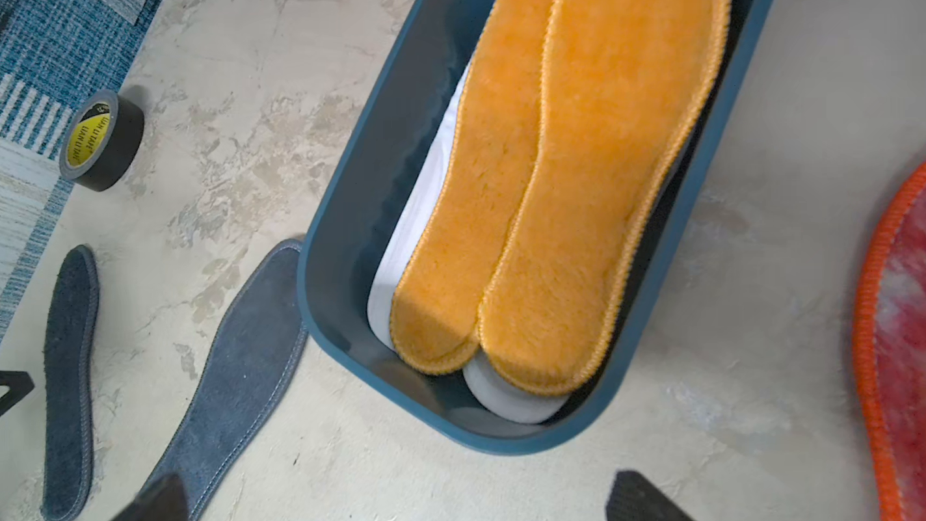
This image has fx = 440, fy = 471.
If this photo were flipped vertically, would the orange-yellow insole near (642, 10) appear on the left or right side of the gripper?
right

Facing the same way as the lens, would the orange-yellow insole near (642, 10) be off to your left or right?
right

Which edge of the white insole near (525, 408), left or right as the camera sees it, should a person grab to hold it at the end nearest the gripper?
left

